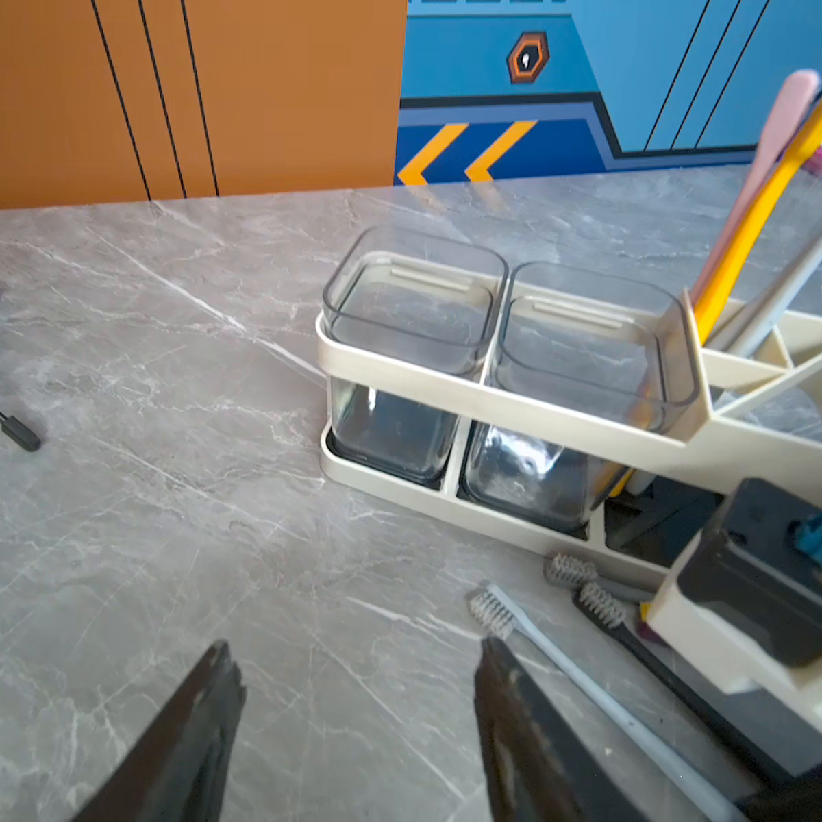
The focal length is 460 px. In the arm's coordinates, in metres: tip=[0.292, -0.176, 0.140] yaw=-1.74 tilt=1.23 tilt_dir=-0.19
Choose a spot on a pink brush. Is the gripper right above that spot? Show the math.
Pink brush: pixel (795, 95)
Where the gripper would land: (338, 766)
Offset right in the image ≈ 0.153 m
Offset up in the image ≈ 0.158 m
Image right, in the arm's axes = (cos(yaw), sin(yaw)) = (cos(-1.74), sin(-1.74)) = (-0.168, -0.986)
Image up, in the arm's axes = (-sin(yaw), cos(yaw)) = (0.986, -0.168)
Move = offset right * image right + offset up * image up = 0.153 * (-0.168, -0.986) + 0.158 * (0.986, -0.168) = (0.130, -0.177) m
Goal = tip + move = (0.292, -0.176) + (0.130, -0.177) = (0.422, -0.353) m
Distance to move = sqrt(0.130^2 + (-0.177)^2) = 0.220 m
Lined up (within 0.02 m)? 0.220 >= 0.02, so no
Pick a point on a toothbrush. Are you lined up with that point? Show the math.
Toothbrush: pixel (494, 609)
Where the gripper would land: (338, 766)
Offset right in the image ≈ 0.075 m
Offset up in the image ≈ 0.059 m
Image right, in the arm's axes = (cos(yaw), sin(yaw)) = (cos(-1.74), sin(-1.74)) = (-0.168, -0.986)
Image up, in the arm's axes = (-sin(yaw), cos(yaw)) = (0.986, -0.168)
Move = offset right * image right + offset up * image up = 0.075 * (-0.168, -0.986) + 0.059 * (0.986, -0.168) = (0.046, -0.084) m
Goal = tip + move = (0.292, -0.176) + (0.046, -0.084) = (0.338, -0.260) m
Distance to move = sqrt(0.046^2 + (-0.084)^2) = 0.096 m
Lined up (within 0.02 m)? 0.096 >= 0.02, so no
